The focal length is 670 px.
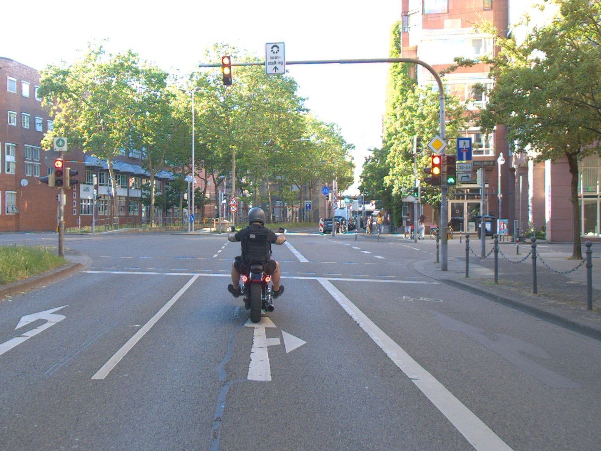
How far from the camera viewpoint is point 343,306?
443 inches

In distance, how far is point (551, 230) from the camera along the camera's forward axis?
3968 cm

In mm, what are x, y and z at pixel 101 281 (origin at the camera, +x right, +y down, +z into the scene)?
(-4551, 1209, 15055)

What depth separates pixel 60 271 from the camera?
50.3 ft

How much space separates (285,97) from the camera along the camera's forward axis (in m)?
62.4

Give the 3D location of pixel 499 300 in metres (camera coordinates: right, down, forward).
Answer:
(3.69, 1.31, 12.58)

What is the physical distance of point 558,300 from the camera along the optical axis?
450 inches

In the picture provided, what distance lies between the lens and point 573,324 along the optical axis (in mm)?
9787

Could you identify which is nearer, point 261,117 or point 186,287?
point 186,287

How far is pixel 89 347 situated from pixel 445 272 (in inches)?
476

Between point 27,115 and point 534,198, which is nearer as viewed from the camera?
point 534,198

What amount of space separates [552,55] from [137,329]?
437 inches

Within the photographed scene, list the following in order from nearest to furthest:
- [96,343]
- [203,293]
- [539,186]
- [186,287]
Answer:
[96,343], [203,293], [186,287], [539,186]

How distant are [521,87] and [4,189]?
6487 cm

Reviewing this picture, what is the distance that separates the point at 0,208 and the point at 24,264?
60.3 m

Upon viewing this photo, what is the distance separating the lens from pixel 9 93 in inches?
2744

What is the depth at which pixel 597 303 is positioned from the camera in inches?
429

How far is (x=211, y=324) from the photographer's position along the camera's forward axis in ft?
30.1

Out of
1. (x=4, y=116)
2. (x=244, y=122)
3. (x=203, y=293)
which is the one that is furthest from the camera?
(x=4, y=116)

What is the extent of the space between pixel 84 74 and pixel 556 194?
44833 mm

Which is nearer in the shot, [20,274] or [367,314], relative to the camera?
[367,314]

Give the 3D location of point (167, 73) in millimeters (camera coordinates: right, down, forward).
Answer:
(-12089, -13185, 60076)

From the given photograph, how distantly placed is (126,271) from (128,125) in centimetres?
4737
